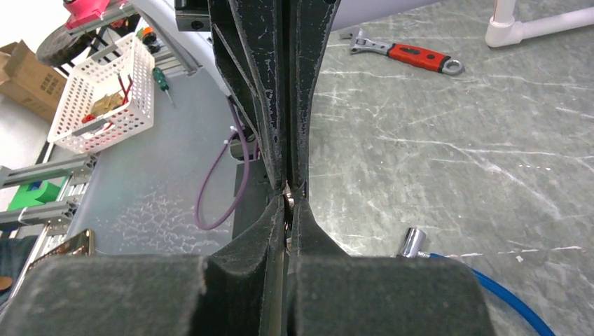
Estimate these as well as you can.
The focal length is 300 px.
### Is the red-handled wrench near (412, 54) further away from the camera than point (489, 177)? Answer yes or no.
yes

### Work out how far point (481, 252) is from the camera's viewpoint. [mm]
About 363 millimeters from the camera.

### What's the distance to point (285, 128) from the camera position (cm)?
Depth: 12.4 centimeters.

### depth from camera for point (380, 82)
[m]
0.549 meters or so.

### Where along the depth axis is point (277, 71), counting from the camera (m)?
I'd say 0.114 meters.

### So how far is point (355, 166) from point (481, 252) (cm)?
I get 20.4 centimeters.

